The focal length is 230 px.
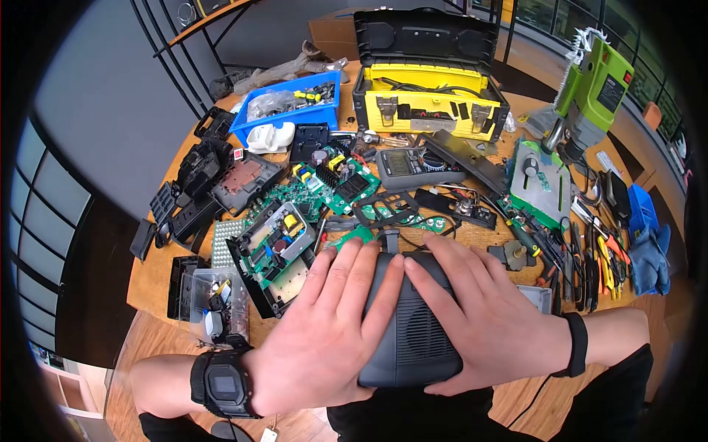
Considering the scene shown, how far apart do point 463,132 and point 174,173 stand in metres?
0.918

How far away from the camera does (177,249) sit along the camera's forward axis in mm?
466

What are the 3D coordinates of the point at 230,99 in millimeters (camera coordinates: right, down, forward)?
(-725, -733, 1006)

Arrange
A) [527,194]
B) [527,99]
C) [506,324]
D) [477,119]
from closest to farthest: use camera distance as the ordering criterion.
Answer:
[506,324] → [527,194] → [477,119] → [527,99]

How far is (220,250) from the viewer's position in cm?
42.3

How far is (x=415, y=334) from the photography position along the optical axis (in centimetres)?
17.7

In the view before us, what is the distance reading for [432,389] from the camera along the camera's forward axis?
178mm

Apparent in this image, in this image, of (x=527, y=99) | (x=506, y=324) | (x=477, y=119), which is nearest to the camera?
(x=506, y=324)

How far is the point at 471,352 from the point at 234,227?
482 mm

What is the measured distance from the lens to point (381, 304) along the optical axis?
16.4cm

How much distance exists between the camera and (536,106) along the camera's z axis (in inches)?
20.37

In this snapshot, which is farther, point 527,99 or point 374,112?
point 527,99

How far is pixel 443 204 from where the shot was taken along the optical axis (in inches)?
16.38

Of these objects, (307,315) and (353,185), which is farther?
(353,185)

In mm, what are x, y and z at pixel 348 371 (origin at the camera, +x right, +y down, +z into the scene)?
(-6, 112, 149)

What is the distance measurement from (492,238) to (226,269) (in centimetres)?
53.2

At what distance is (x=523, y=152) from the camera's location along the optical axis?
41.4 cm

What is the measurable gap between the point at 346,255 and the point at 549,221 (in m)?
0.440

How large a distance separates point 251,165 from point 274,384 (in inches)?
19.56

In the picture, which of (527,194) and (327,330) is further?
(527,194)

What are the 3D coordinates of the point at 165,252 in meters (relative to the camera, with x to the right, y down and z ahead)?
(-0.536, 0.072, 0.464)

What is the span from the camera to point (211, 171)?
0.408 m

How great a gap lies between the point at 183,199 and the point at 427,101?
573mm
